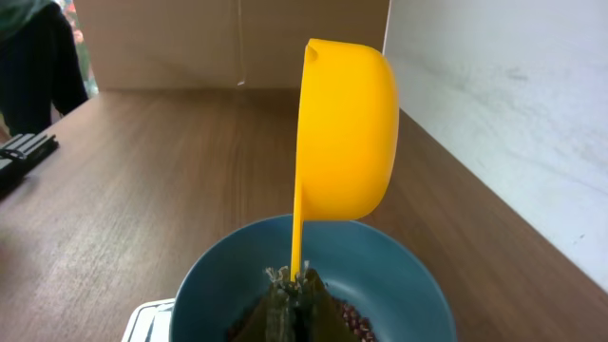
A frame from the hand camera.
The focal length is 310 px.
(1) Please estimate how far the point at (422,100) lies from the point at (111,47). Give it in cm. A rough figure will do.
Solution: About 81 cm
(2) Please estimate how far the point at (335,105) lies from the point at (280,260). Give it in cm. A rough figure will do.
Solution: About 20 cm
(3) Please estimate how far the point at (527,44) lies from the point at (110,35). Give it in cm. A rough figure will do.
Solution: About 92 cm
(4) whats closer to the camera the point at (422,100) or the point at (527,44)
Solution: The point at (527,44)
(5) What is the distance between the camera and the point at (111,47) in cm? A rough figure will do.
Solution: About 82 cm
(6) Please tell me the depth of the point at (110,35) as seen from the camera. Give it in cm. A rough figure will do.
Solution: About 80 cm
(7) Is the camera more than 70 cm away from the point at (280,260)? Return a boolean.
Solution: False
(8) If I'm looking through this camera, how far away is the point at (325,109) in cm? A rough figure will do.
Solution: About 10 cm
